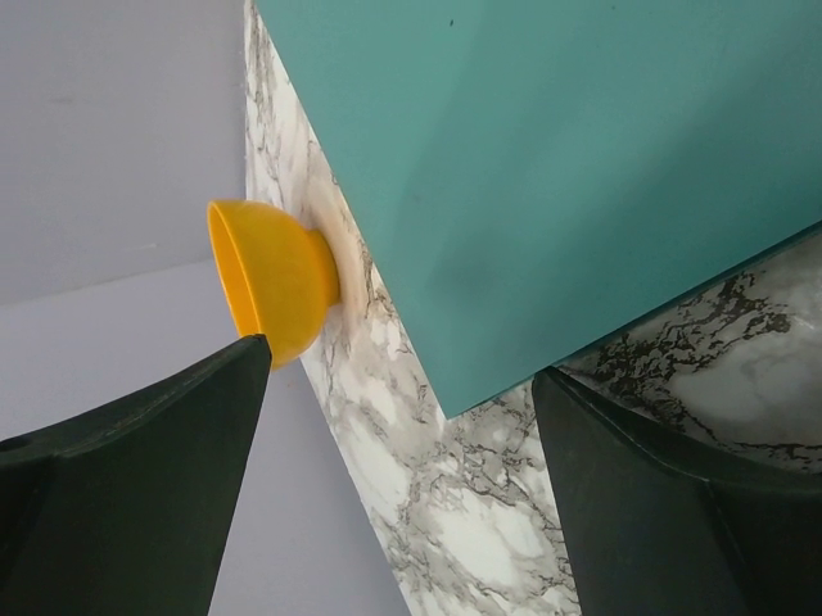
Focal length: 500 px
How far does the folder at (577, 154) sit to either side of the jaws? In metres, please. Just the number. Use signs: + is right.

0.045

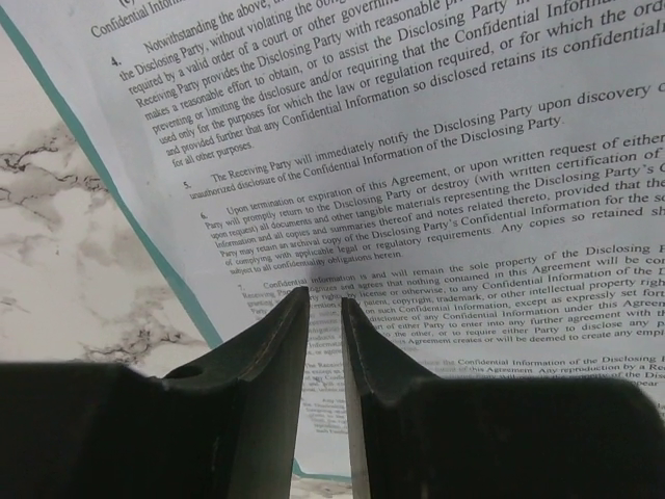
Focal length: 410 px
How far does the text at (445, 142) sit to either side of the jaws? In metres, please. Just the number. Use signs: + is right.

0.037

